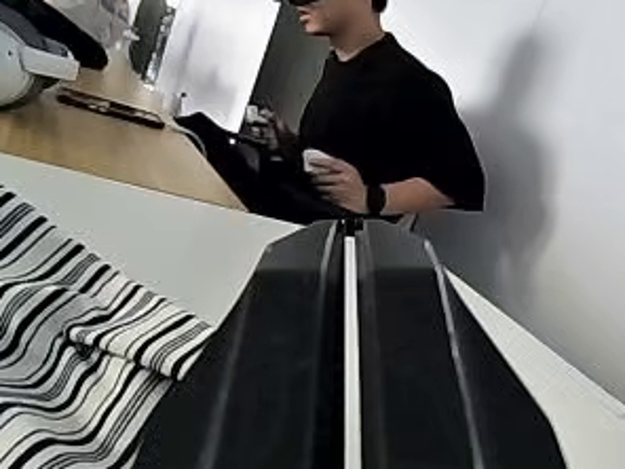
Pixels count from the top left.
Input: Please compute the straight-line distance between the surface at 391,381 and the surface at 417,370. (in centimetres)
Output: Around 0.3 centimetres.
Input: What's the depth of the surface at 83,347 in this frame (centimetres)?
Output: Around 30.7 centimetres.
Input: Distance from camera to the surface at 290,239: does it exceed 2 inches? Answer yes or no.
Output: Yes.
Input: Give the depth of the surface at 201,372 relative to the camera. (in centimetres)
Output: Around 6.7 centimetres.
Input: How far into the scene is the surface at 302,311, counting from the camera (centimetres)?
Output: Around 7.1 centimetres.
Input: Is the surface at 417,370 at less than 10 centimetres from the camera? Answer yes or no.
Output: Yes.
